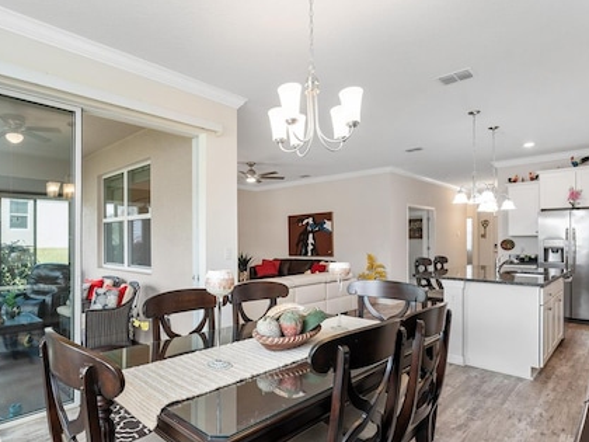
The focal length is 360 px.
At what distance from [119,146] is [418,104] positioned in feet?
12.7

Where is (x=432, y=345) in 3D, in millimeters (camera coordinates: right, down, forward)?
(653, 619, 1876)

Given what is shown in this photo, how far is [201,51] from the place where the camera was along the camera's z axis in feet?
8.74

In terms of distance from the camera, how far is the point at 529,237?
7.13 m

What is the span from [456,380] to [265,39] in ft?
10.9

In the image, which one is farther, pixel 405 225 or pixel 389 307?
pixel 405 225

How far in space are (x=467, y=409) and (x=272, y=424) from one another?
8.02ft

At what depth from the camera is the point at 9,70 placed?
199 centimetres

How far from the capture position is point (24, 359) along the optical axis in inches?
87.0

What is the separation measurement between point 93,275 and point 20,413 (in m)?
3.34

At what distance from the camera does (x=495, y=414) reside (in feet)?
9.40

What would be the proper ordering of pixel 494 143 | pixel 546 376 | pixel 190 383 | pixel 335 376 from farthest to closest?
pixel 494 143 > pixel 546 376 > pixel 190 383 > pixel 335 376

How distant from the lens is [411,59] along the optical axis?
3.05m

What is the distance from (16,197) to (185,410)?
6.57 feet

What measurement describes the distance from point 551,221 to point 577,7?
15.4 feet

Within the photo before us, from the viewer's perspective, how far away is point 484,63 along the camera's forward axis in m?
3.23

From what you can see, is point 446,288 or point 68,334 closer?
point 68,334

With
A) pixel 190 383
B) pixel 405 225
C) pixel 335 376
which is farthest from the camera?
pixel 405 225

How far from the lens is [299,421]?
4.00 feet

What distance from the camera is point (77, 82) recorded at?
237 centimetres

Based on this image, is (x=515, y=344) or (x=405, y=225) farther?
(x=405, y=225)

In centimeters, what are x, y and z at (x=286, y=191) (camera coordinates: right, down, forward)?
(-28, -70, 888)

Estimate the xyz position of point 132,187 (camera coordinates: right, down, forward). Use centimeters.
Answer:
(-226, -46, 468)
